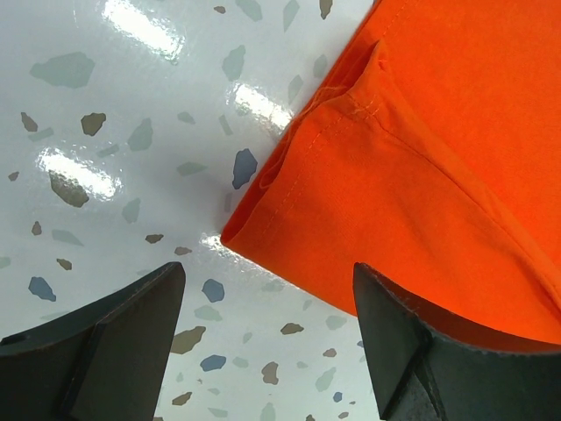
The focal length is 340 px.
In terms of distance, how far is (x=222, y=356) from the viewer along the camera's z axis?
0.213 m

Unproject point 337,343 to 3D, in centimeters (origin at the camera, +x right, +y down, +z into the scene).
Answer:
(3.5, 9.0, 23.6)

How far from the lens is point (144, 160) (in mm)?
168

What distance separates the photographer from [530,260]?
9.66 inches

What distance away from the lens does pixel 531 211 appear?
9.76 inches

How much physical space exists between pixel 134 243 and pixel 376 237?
5.63 inches

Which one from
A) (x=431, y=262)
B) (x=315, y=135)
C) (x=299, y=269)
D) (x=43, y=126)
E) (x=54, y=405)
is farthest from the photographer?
(x=431, y=262)

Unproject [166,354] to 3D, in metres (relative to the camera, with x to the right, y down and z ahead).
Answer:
(-0.044, 0.052, 0.125)

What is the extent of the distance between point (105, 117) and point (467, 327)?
0.165 metres

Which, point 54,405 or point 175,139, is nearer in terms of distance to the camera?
point 54,405

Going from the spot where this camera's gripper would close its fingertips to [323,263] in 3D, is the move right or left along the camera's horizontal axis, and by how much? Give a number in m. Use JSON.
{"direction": "right", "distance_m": 0.032}

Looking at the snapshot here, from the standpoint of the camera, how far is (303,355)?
23.1cm

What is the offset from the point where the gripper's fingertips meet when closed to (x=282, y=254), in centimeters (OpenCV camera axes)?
(0.6, 0.0, 5.3)

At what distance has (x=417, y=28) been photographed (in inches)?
7.26

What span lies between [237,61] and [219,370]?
0.596 feet

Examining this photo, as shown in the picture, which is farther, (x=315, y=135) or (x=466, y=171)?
(x=466, y=171)

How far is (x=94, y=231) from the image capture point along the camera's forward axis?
171 mm

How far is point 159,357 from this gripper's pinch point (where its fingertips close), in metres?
0.054

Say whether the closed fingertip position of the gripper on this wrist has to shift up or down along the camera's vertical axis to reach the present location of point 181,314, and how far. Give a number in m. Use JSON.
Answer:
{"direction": "down", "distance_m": 0.034}

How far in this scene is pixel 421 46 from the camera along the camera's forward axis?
18.8cm

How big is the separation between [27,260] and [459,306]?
0.276m

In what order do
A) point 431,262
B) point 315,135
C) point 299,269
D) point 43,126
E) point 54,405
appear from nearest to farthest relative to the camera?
point 54,405
point 43,126
point 315,135
point 299,269
point 431,262

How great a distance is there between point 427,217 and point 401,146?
2.12 inches

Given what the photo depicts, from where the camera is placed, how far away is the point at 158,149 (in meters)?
0.168

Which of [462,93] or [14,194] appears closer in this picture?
[14,194]

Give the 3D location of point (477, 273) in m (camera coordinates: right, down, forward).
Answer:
(0.140, 0.044, 0.248)

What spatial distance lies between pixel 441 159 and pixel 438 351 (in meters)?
0.159
